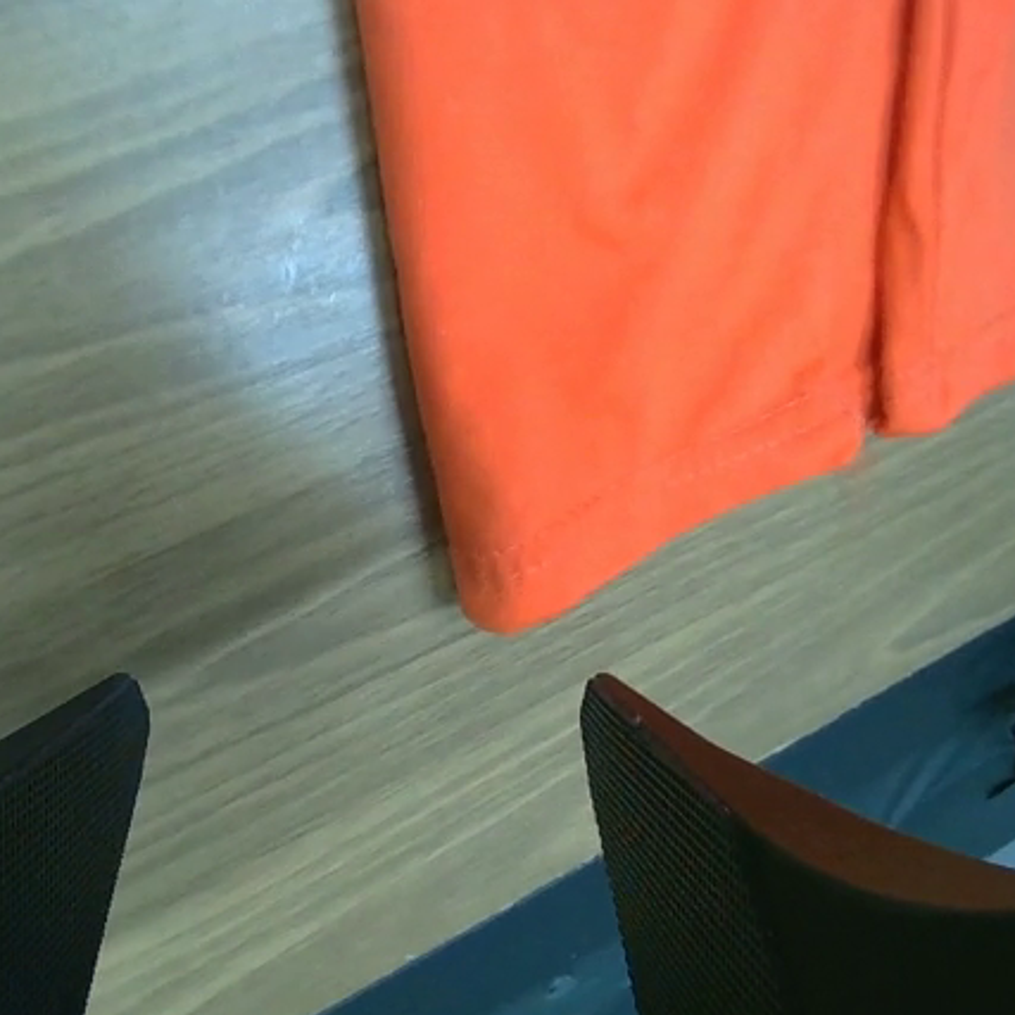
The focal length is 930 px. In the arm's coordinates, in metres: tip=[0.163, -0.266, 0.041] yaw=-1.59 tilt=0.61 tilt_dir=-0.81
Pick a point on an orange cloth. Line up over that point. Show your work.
Orange cloth: at (671, 212)
Spot straight below the gripper: (286, 597)
Error right in the picture ≈ 0.076 m
Error up in the picture ≈ 0.064 m
Picture right, in the arm's axes = (cos(yaw), sin(yaw)) = (cos(-1.59), sin(-1.59)) = (-0.019, -1.000)
Picture up, in the arm's axes = (-sin(yaw), cos(yaw)) = (1.000, -0.019)
Move = error right × picture right + error up × picture up = 0.076 × (-0.019, -1.000) + 0.064 × (1.000, -0.019) = (0.063, -0.077) m
New position = tip + move = (0.163, -0.266) + (0.063, -0.077) = (0.226, -0.343) m
Distance to move = √(0.063² + (-0.077)²) = 0.099 m
Lined up already (within 0.02 m)? 0.099 ≥ 0.02, so no
